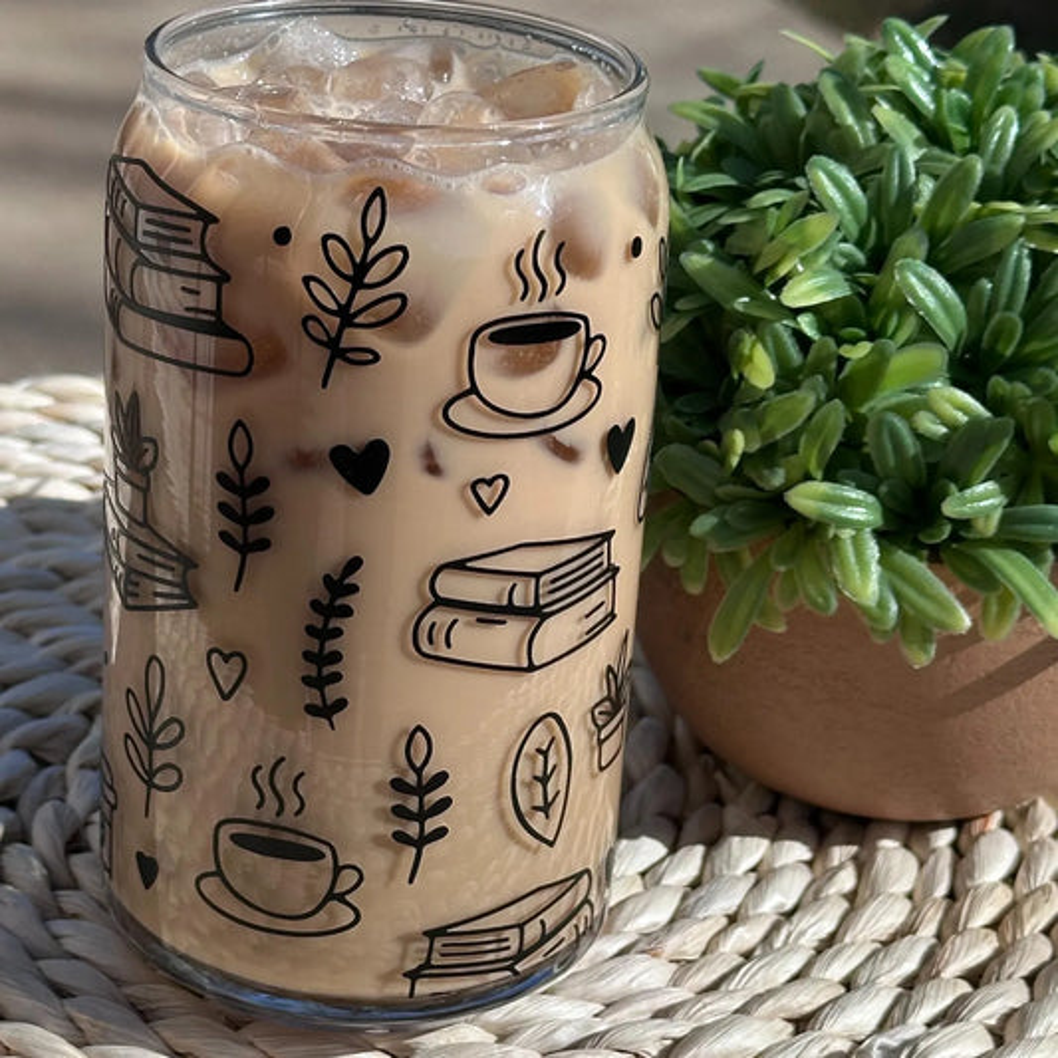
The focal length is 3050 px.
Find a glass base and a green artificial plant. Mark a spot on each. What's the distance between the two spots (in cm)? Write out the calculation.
Glass base: at (342, 1009), depth ≈ 45.3 cm
Green artificial plant: at (866, 342), depth ≈ 47.4 cm
Gap across the image ≈ 12.8 cm
Depth gap = 47.4 − 45.3 = 2.1 cm
Straight-line distance = √(gap across the image² + depth gap²) = √(12.8² + 2.1²) = 13.0 cm
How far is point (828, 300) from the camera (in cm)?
47.3
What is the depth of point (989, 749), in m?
0.495
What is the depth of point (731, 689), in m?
0.501
